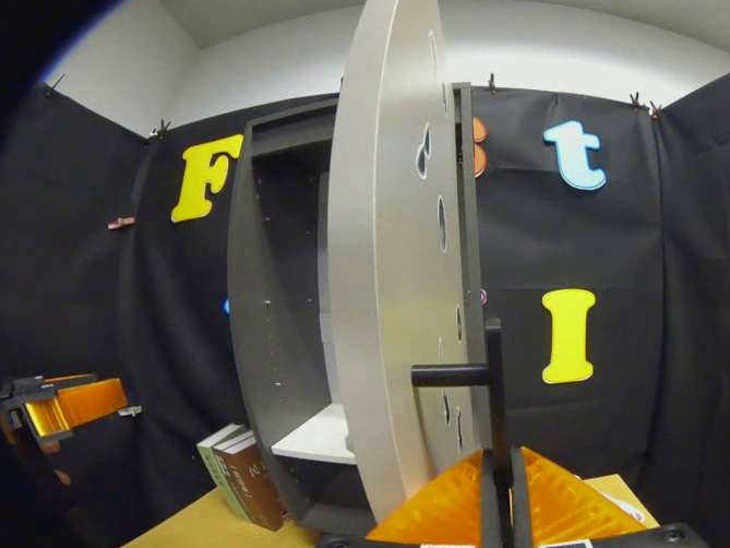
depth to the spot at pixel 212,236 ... 0.75 meters.
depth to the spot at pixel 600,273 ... 0.66 meters.
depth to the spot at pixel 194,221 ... 0.75 meters.
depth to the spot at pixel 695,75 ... 0.58 meters.
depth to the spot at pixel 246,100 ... 0.83 meters.
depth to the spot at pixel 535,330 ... 0.68 meters.
